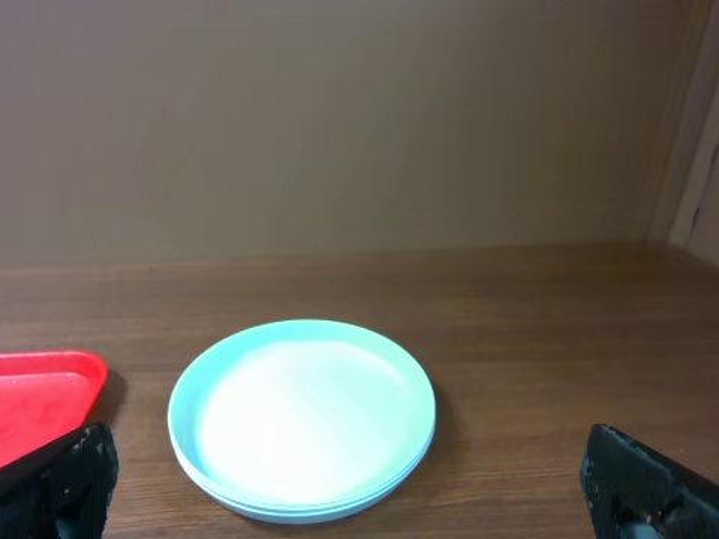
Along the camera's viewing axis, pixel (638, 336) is 0.461 m out.
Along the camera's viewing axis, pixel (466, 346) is 0.442 m out.
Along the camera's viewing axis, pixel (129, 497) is 0.294 m out.
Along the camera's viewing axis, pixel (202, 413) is 0.341 m out.
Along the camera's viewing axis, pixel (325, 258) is 0.613 m out.
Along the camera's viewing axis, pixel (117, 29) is 0.490 m out.
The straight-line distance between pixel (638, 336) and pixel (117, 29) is 0.600 m.
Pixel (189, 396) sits 0.344 m from the camera.
